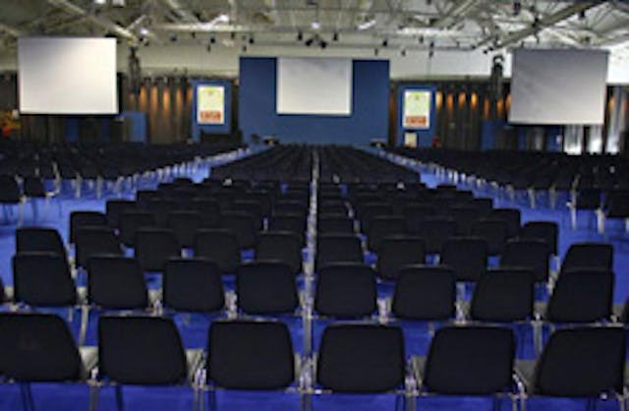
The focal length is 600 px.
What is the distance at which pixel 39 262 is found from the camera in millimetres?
3934

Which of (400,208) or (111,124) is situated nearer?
(400,208)

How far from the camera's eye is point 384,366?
2.84 m

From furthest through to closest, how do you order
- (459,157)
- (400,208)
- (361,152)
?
(361,152)
(459,157)
(400,208)

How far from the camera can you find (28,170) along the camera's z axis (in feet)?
36.7

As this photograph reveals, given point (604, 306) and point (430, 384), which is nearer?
point (430, 384)

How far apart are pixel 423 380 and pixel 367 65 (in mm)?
28903

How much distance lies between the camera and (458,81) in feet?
102

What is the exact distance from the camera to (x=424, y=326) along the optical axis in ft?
16.3

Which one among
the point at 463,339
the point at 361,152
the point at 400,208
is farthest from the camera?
the point at 361,152

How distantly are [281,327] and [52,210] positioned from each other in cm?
886

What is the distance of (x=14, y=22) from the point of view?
2286 cm

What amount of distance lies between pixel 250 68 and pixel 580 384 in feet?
94.9

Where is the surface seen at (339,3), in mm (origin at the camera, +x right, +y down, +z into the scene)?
(973, -7841, 23219)

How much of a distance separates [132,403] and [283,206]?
3619mm

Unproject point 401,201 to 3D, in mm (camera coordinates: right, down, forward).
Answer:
(1141, -58, 7844)

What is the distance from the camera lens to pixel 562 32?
25.1m

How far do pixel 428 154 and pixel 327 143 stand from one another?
468 inches

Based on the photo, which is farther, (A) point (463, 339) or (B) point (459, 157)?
(B) point (459, 157)

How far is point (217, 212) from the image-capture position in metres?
6.34

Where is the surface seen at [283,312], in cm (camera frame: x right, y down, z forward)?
(-20, 70, 395)

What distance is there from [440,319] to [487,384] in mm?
1074

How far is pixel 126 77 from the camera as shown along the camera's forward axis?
30.5 meters
